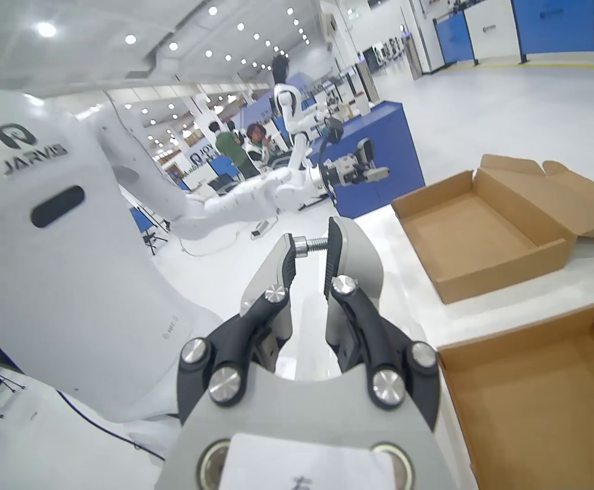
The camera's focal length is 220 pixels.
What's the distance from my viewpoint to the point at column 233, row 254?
2.72 meters
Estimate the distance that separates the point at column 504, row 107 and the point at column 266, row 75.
5.52 meters
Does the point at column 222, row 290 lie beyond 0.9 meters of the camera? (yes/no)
yes
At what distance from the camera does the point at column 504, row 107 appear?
2.46 meters
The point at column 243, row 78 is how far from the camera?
5.83 meters
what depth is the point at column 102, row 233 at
0.27 meters
